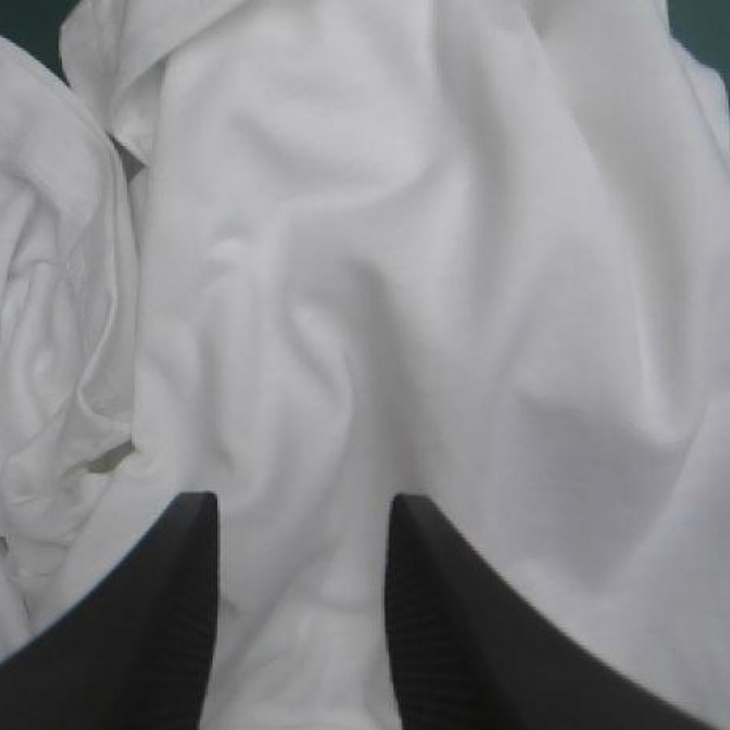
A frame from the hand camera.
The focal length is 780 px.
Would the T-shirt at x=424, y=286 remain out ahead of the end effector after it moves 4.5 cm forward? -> yes
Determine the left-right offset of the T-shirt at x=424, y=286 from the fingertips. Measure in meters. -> right 0.032 m
